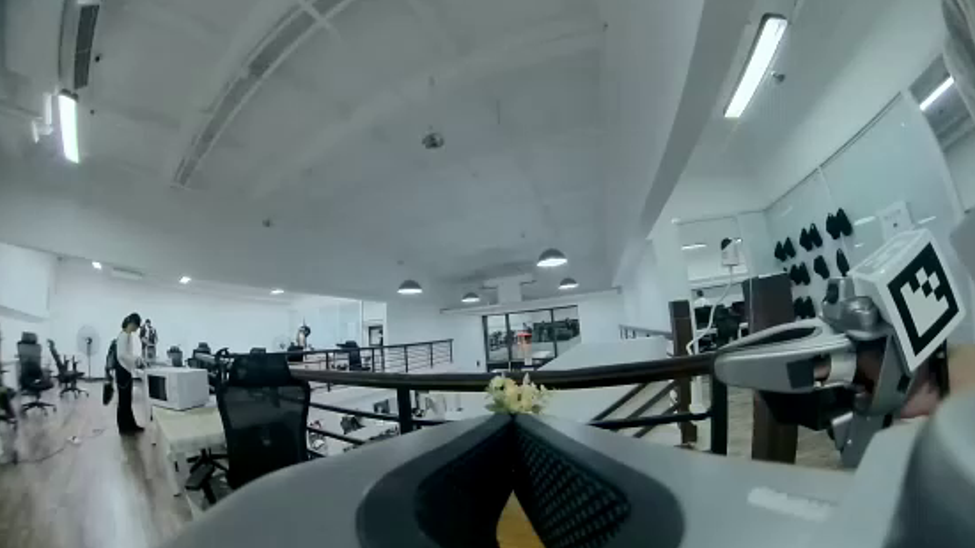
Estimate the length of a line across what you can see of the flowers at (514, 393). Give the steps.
Actual span ~ 18.5 cm
Edge pixels: (486, 393), (548, 393)
Span in pixels = 548 - 486 = 62 px
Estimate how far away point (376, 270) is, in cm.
508.3
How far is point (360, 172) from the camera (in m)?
3.170
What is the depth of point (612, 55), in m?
1.737
